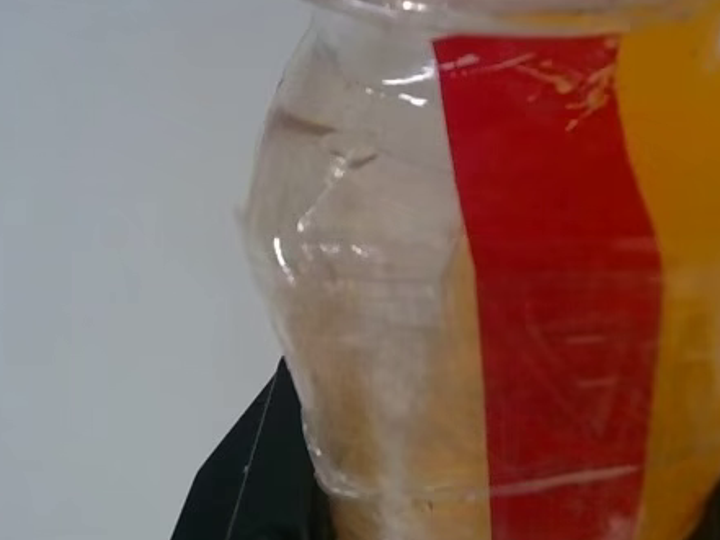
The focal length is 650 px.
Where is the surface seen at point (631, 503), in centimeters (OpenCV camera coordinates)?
(2.7, 2.3, 6.1)

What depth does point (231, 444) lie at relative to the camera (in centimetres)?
7.0

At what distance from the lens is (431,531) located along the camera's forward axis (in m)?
0.064

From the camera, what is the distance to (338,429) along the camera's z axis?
0.066 metres

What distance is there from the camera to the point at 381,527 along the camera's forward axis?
6.6 cm

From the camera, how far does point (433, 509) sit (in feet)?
0.207

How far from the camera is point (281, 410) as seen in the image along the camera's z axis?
71 millimetres

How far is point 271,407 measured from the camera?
0.237 ft

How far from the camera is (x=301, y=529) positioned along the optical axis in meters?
0.061

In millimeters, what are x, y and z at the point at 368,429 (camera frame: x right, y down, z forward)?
(1, 16, 64)

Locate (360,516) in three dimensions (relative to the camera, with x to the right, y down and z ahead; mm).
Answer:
(0, 25, 66)

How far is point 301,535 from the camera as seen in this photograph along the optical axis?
6.1 centimetres
